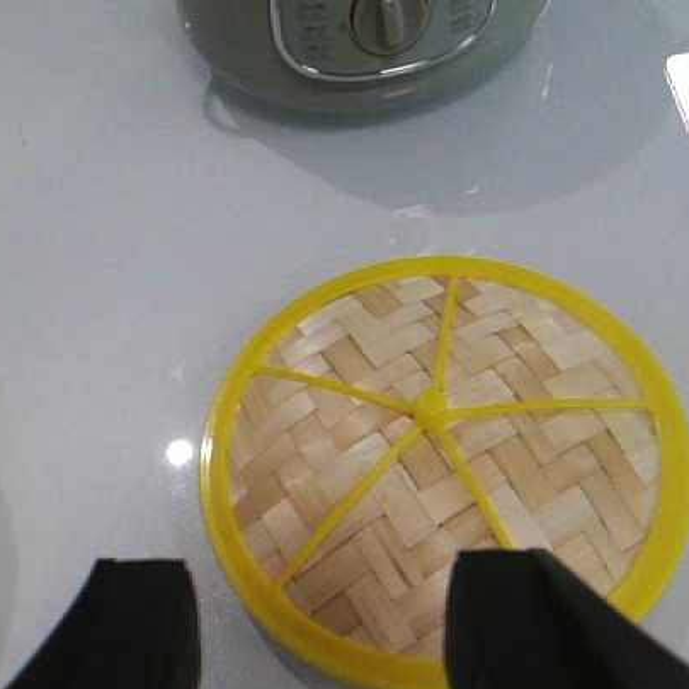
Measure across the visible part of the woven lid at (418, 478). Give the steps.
Actual size ≈ 21.8 cm
Edge pixels: (224, 565), (661, 371)
Size in the image = √((661 - 224)² + (565 - 371)²) = 478 px
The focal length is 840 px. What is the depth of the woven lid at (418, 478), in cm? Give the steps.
Distance = focal length · actual size / size in the image = 840 · 21.8 / 478 = 38.3 cm
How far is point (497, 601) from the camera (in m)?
0.096
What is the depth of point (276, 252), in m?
0.489
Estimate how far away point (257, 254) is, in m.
0.490
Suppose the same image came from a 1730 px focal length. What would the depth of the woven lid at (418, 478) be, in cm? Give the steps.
Distance = focal length · actual size / size in the image = 1730 · 21.8 / 478 = 78.9 cm
